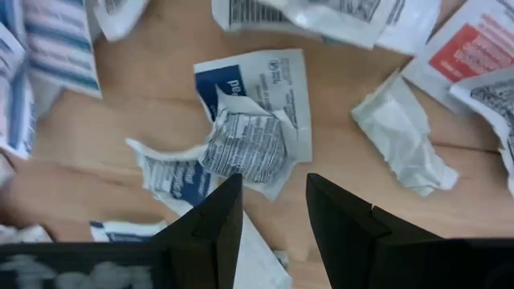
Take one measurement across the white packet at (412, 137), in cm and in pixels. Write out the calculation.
True size ≈ 1.9 cm
Opposite edges: (385, 158), (428, 126)
Apparent size = √((428 − 385)² + (158 − 126)²) = 54 px
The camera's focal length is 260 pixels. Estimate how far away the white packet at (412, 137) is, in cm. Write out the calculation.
Depth = focal length × true size / apparent size = 260 × 1.9 / 54 = 9.1 cm
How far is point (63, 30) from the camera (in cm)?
9.2
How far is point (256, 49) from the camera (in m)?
0.09
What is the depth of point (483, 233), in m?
0.12
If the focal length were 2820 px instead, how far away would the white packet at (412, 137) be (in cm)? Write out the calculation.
Depth = focal length × true size / apparent size = 2820 × 1.9 / 54 = 99.2 cm
